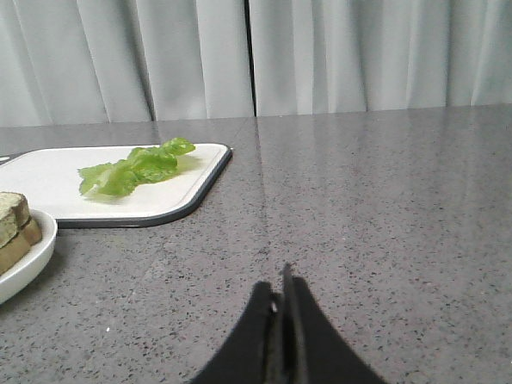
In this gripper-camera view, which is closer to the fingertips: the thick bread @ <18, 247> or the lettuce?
the thick bread
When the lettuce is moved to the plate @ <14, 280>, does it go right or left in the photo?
left
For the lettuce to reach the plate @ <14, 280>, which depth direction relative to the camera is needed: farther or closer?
closer
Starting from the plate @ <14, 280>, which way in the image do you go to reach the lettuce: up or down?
up
